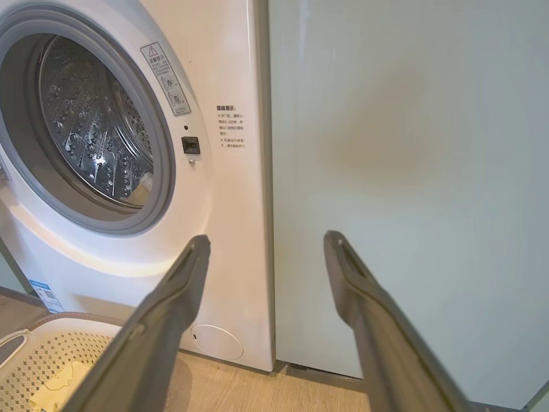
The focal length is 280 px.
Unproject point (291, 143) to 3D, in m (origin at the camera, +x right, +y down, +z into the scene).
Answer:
(0.018, -0.068, 0.304)

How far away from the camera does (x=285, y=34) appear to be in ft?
0.83

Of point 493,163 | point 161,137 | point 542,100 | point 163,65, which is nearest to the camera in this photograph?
point 542,100

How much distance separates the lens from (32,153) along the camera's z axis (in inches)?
18.16

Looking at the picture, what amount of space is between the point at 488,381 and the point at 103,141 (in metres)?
0.73

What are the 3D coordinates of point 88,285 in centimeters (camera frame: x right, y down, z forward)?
(-38.3, 16.4, 55.7)

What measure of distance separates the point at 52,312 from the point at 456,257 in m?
0.88

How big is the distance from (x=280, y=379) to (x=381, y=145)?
51.0cm

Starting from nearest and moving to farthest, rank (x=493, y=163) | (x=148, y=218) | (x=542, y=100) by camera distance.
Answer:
(x=542, y=100) → (x=493, y=163) → (x=148, y=218)

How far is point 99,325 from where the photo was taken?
0.53 metres

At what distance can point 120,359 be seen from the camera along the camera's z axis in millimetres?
57

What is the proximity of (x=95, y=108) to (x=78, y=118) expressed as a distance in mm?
50

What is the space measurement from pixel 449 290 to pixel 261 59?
35.3 centimetres

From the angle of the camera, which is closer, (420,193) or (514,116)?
(514,116)

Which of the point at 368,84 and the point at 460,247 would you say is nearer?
the point at 368,84

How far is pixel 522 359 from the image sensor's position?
38.5 centimetres

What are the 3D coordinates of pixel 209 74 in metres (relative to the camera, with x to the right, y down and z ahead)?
(-0.067, -0.135, 0.284)

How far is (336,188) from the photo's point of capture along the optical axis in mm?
319

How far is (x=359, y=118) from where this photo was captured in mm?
276

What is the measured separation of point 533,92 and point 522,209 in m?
0.12

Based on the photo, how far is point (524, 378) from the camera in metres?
0.40

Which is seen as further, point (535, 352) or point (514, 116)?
point (535, 352)

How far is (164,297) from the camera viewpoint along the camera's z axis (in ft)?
0.25
